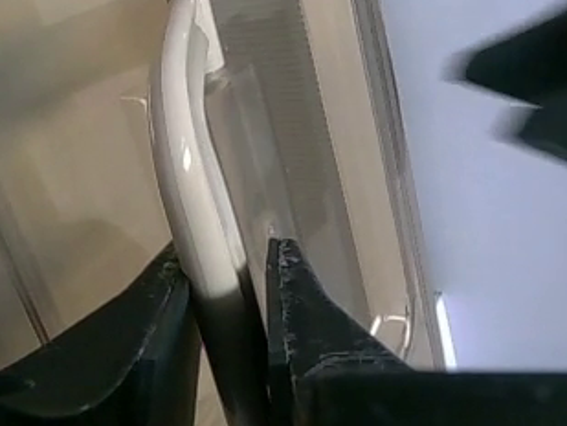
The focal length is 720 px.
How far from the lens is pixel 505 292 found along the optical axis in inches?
33.33

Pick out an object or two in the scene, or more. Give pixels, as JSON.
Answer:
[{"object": "pale handle", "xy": [180, 111]}]

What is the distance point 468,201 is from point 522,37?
1.607 ft

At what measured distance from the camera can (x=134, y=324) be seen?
0.096 meters

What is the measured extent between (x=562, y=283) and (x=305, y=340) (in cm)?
77.6

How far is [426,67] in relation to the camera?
720mm

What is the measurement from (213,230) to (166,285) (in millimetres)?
16

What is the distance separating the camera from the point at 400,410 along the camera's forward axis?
1.32 inches

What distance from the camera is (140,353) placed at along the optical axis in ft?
0.281

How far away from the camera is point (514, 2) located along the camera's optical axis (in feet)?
2.121

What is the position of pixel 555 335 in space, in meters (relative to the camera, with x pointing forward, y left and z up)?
(0.850, -0.314, -0.141)

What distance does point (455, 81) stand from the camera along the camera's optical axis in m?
0.717

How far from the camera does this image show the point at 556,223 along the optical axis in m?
0.761

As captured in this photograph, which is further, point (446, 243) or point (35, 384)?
point (446, 243)

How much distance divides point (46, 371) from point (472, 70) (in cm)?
27.9

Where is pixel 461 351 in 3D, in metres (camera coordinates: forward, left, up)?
(0.936, -0.226, -0.176)
